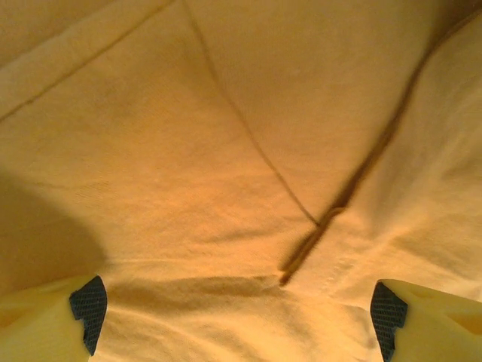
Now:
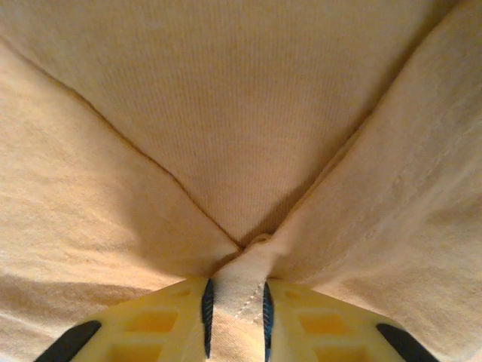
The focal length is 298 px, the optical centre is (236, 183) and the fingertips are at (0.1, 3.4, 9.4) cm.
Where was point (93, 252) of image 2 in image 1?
[210, 244]
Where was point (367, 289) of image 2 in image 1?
[409, 243]
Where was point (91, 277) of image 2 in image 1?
[200, 271]
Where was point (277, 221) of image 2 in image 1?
[346, 195]
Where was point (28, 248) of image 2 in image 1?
[160, 249]
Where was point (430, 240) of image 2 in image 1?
[444, 193]
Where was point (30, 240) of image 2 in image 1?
[163, 242]
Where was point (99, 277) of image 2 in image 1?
[206, 270]
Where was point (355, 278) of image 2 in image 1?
[397, 237]
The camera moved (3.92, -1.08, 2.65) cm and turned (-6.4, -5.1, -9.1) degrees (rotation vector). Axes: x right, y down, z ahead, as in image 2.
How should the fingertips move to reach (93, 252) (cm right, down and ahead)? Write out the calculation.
In image 1: (210, 244)
Lens distortion: small
Corrected for the turn = (210, 244) rotated by (6.4, 5.1, 9.1) degrees = (230, 207)
Shift in x = 230 - 93 = 137 px
Pixels from centre = 230 - 236 = -6 px
Depth = (focal length * move right - pixels from centre * move ahead) / shift = (298 * 3.92 - (-6) * 2.65) / 137 = (1168.16 - (-15.9)) / 137 = 1184.06 / 137 = 8.6 cm
Right of the camera = (x - centre x) * depth / focal length = (93 - 236) * 8.6 / 298 = -4.1 cm
Down from the camera = (y - centre y) * depth / focal length = (252 - 183) * 8.6 / 298 = 2.0 cm
Offset = (right, down, depth) - fingertips = (-4.1, 2.0, 8.6) - (0.1, 3.4, 9.4) = (-4.2, -1.4, -0.8) cm
Would closing now pinch that exact spot? maybe
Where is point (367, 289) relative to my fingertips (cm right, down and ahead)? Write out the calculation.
In image 1: (409, 243)
Lens distortion: small
Corrected for the turn = (409, 243) rotated by (6.4, 5.1, 9.1) degrees = (432, 241)
Shift in x = 432 - 367 = 65 px
Pixels from centre = 432 - 236 = 196 px
Depth = (focal length * move right - pixels from centre * move ahead) / shift = (298 * 3.92 - 196 * 2.65) / 65 = (1168.16 - 519.4) / 65 = 648.76 / 65 = 10.0 cm
Right of the camera = (x - centre x) * depth / focal length = (367 - 236) * 10.0 / 298 = 4.4 cm
Down from the camera = (y - centre y) * depth / focal length = (289 - 183) * 10.0 / 298 = 3.6 cm
Offset = (right, down, depth) - fingertips = (4.4, 3.6, 10.0) - (0.1, 3.4, 9.4) = (4.3, 0.2, 0.6) cm
Would closing now pinch that exact spot? maybe
